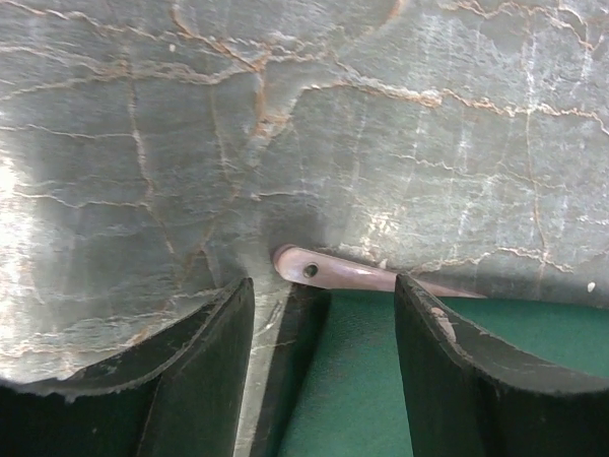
Input: How far is point (508,374) from me, looking through this camera? No need to be exact.
Output: 68 millimetres.
Input: How far is point (357,176) from me, looking through this camera? No need to be exact.
Output: 159 millimetres.
Input: How far is point (155,441) from me, looking through this camera? No need to be exact.
Output: 66 millimetres.
Input: How far is point (392,347) from me, looking through this camera? No need to be exact.
Output: 191 millimetres.
Input: How far is point (199,384) from me, looking through this camera? No need to be exact.
Output: 88 millimetres.
Input: How far is point (510,11) from me, looking through this camera? No need to be exact.
Output: 165 millimetres.
